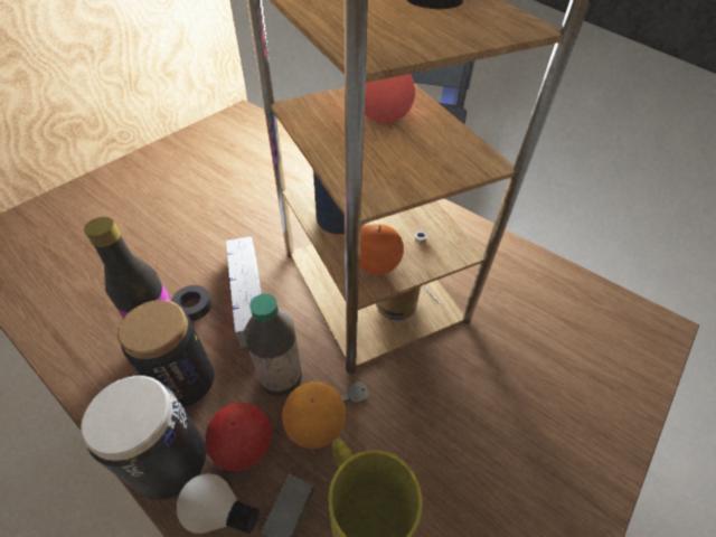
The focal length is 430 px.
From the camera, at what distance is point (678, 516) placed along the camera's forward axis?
44.06 inches

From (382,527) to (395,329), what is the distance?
0.261 metres

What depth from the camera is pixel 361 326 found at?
65.2 cm

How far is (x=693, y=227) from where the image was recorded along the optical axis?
1863mm

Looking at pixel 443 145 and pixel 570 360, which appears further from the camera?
pixel 570 360

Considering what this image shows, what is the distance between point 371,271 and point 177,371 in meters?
0.257

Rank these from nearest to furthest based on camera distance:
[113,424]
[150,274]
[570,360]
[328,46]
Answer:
[328,46], [113,424], [150,274], [570,360]

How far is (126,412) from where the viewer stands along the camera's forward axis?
1.366 feet

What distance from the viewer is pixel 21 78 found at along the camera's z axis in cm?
73.8

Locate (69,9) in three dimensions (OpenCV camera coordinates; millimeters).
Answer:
(-496, -446, 742)

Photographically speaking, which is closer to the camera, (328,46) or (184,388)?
(328,46)

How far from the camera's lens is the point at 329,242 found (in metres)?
0.576

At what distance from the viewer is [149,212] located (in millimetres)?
823

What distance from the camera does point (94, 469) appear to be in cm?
116.8

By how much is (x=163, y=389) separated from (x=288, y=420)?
14.4 centimetres

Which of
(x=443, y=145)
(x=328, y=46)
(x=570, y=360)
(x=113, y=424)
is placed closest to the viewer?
(x=328, y=46)

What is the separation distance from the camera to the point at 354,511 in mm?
487

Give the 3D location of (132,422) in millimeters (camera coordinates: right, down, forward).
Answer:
(-214, 146, 410)

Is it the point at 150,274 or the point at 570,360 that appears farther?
the point at 570,360

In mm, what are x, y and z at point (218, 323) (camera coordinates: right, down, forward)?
(-212, 84, 657)

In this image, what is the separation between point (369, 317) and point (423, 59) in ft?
1.360

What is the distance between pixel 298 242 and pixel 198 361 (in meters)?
0.307

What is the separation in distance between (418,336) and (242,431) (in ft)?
0.933
